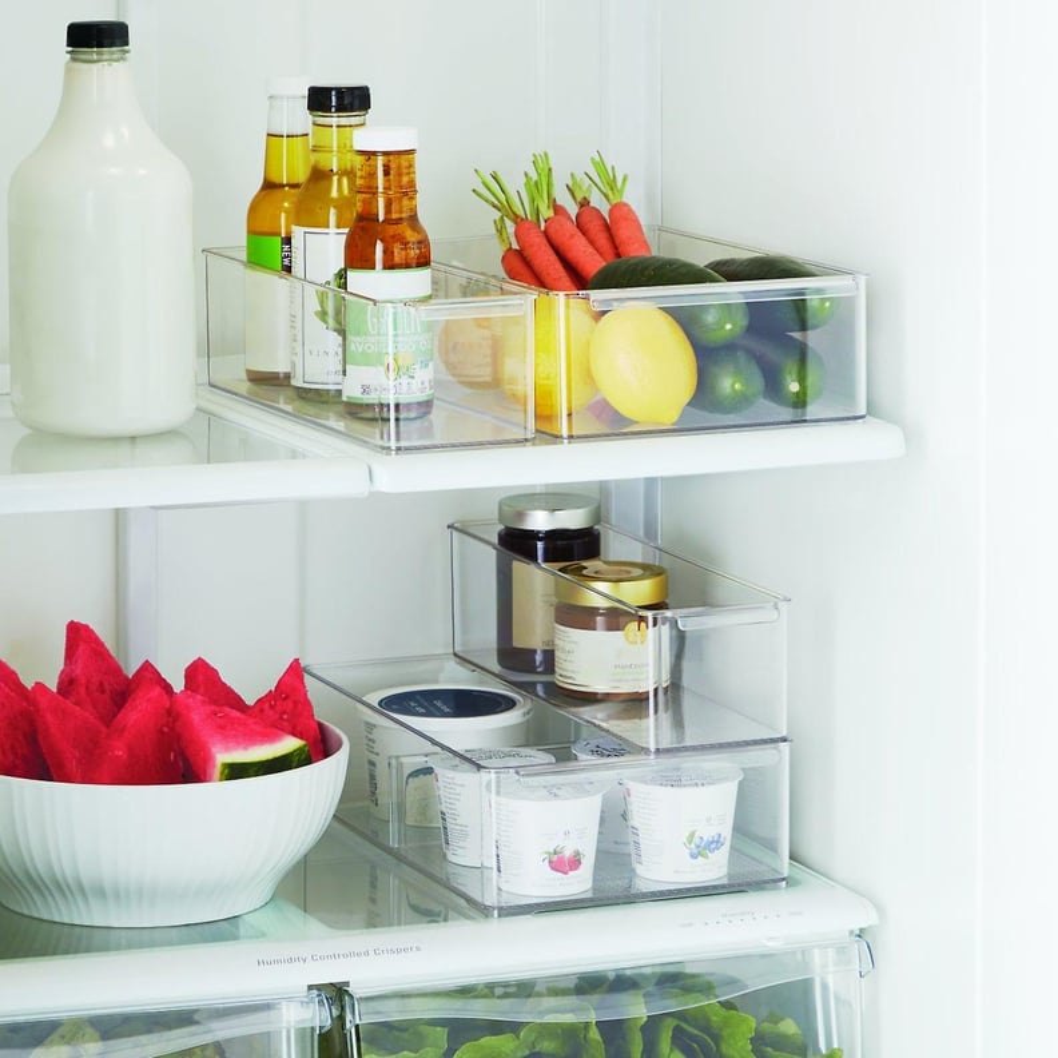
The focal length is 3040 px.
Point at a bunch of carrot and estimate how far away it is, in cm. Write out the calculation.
Location: (560, 227)
Edge pixels: (496, 219), (643, 231)
Size in pixels = √((643 − 496)² + (231 − 219)²) = 147 px
Physical size ≈ 10.3 cm
Distance from the camera = focal length × physical size / size in pixels = 3040 × 10.3 / 147 = 213.0 cm
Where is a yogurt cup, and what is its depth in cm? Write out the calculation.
Location: (440, 724)
Edge pixels: (368, 784), (512, 691)
Size in pixels = √((512 − 368)² + (784 − 691)²) = 171 px
Physical size ≈ 12.2 cm
Distance from the camera = focal length × physical size / size in pixels = 3040 × 12.2 / 171 = 216.9 cm
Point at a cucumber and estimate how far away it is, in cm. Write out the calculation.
Location: (679, 274)
Edge pixels: (608, 261), (746, 327)
Size in pixels = √((746 − 608)² + (327 − 261)²) = 153 px
Physical size ≈ 9.9 cm
Distance from the camera = focal length × physical size / size in pixels = 3040 × 9.9 / 153 = 196.7 cm
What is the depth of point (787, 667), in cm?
212.3
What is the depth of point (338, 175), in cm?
202.0
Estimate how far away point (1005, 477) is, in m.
1.887
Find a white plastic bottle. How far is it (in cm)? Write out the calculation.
Location: (100, 258)
Edge pixels: (96, 22), (104, 434)
Size in pixels = √((104 − 96)² + (434 − 22)²) = 412 px
Physical size ≈ 25.8 cm
Distance from the camera = focal length × physical size / size in pixels = 3040 × 25.8 / 412 = 190.4 cm
